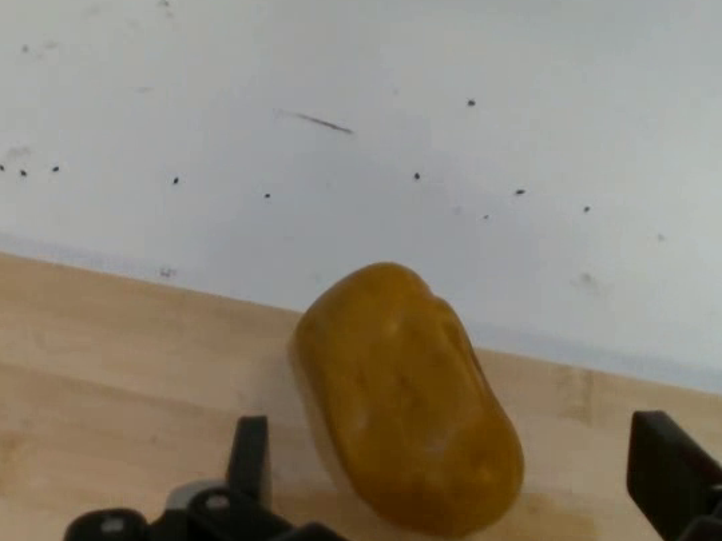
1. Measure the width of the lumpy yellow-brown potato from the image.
~2.1 inches
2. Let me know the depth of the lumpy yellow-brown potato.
~9.7 inches
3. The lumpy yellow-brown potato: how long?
~3.6 inches
